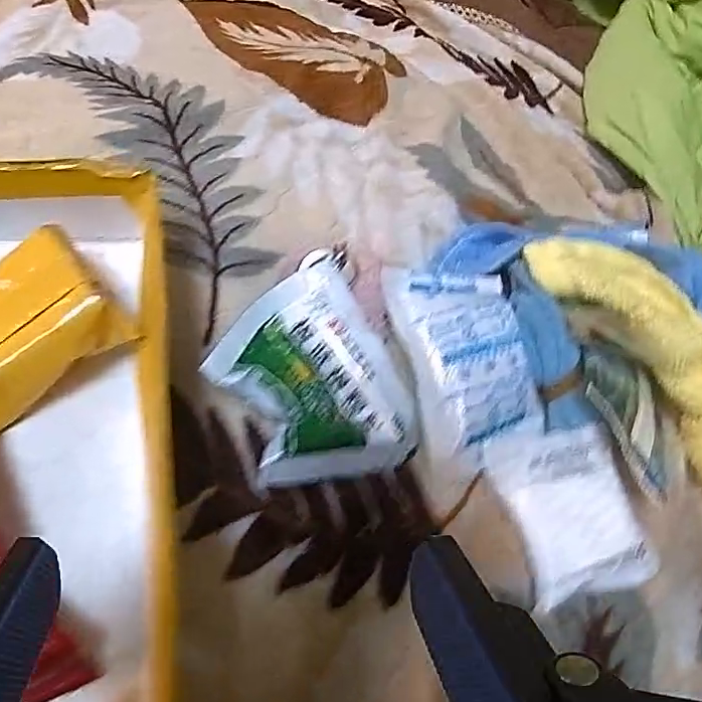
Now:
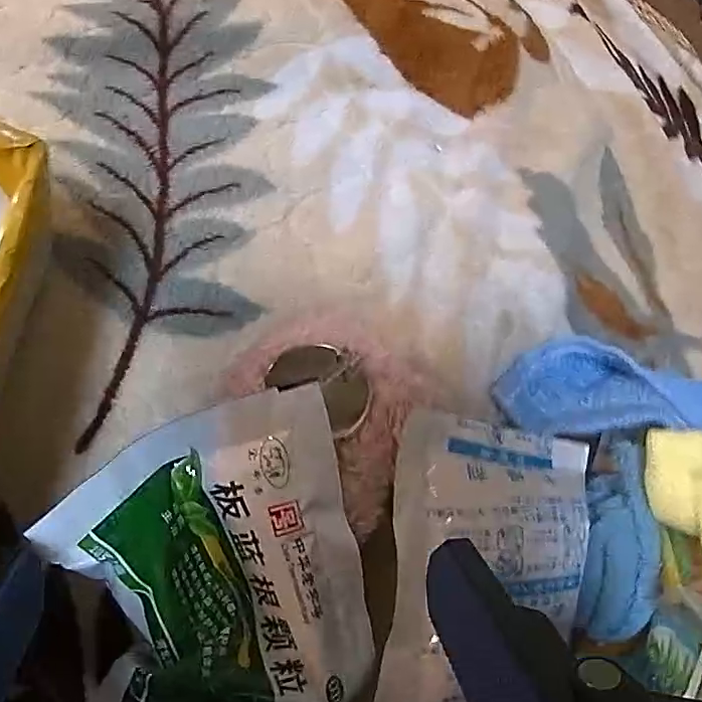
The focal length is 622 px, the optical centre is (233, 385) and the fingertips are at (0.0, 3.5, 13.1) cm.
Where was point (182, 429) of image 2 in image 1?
[264, 301]
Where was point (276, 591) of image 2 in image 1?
[345, 373]
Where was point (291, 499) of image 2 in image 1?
[336, 315]
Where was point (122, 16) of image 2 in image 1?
[138, 114]
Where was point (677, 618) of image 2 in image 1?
[599, 347]
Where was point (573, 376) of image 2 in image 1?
[479, 248]
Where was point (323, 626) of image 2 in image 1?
[378, 383]
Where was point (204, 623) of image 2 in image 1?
[311, 401]
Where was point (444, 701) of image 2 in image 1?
[469, 433]
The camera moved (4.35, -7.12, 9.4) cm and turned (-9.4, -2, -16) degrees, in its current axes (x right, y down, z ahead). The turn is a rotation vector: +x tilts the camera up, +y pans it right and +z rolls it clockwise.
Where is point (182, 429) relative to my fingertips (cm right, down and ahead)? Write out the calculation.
Match in image 1: (264, 301)
Lens distortion: small
With the camera's turn undone = (264, 301) rotated by (9.4, 2, 16) degrees = (324, 210)
Parallax in y = 210 - 429 = -219 px
Pixels from centre = 210 - 385 = -175 px
Depth = (focal length * move down - pixels from centre * move ahead) / parallax = (622 * (-7.12) - (-175) * 9.4) / (-219) = (-4428.64 - (-1645)) / (-219) = -2783.64 / (-219) = 12.7 cm
Right of the camera = (x - centre x) * depth / focal length = (182 - 233) * 12.7 / 622 = -1.0 cm
Down from the camera = (y - centre y) * depth / focal length = (429 - 385) * 12.7 / 622 = 0.9 cm
Offset = (right, down, depth) - fingertips = (-1.0, 0.9, 12.7) - (0.0, 3.5, 13.1) = (-1.0, -2.6, -0.4) cm
Would the fingertips close on that exact spot? no
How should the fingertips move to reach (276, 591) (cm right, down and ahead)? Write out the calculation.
Match in image 1: (345, 373)
Lens distortion: small
With the camera's turn undone = (345, 373) rotated by (9.4, 2, 16) degrees = (382, 306)
Parallax in y = 306 - 591 = -285 px
Pixels from centre = 306 - 385 = -79 px
Depth = (focal length * move down - pixels from centre * move ahead) / parallax = (622 * (-7.12) - (-79) * 9.4) / (-285) = (-4428.64 - (-742.6)) / (-285) = -3686.04 / (-285) = 12.9 cm
Right of the camera: about 0.9 cm
Down from the camera: about 4.5 cm
Offset = (right, down, depth) - fingertips = (0.9, 4.5, 12.9) - (0.0, 3.5, 13.1) = (0.9, 1.0, -0.2) cm
Would the fingertips close on that exact spot? yes
